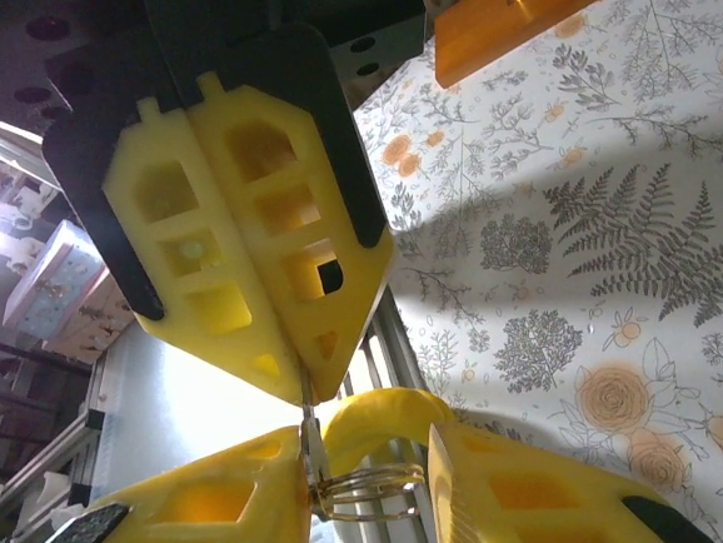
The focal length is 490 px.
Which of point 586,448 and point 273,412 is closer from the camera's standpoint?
point 586,448

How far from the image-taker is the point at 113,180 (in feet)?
0.27

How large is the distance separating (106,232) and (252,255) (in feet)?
0.08

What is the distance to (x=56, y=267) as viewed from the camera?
756 millimetres

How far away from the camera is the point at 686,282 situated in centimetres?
29.0

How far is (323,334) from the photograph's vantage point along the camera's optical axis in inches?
3.75

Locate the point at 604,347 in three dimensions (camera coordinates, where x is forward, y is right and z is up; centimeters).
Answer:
(30.5, 15.3, -4.8)

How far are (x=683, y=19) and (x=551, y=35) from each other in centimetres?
12.2

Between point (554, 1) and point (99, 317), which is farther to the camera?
point (99, 317)

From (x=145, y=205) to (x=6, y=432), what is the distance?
132.80 inches

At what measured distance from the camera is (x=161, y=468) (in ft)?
1.92

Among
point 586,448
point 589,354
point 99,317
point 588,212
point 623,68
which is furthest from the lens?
point 99,317

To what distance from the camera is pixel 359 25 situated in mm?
115

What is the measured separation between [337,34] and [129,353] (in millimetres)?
810

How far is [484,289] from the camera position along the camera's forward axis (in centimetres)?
38.8

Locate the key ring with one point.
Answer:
(367, 486)

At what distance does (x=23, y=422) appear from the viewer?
2.82 meters

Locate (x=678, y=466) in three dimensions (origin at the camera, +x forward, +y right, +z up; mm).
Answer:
(253, 166, -102)
